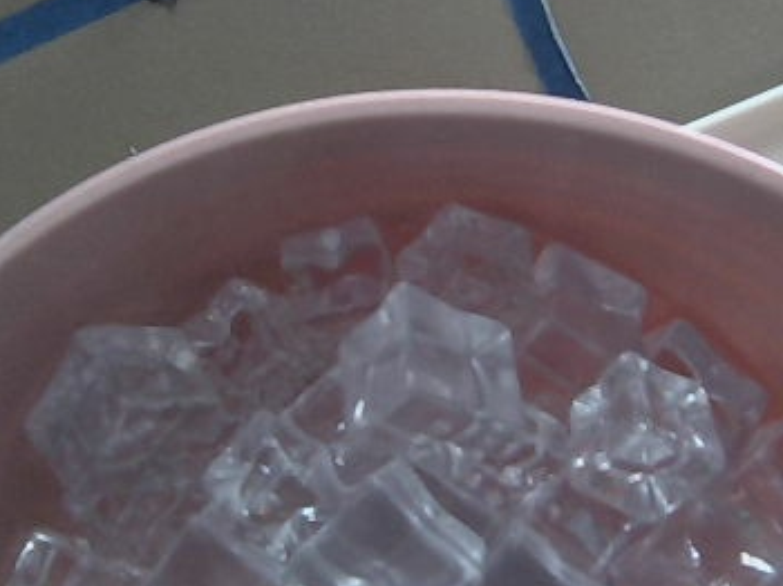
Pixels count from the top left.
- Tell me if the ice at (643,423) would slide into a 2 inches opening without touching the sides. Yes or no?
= yes
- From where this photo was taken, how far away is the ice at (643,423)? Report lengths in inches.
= 6.8
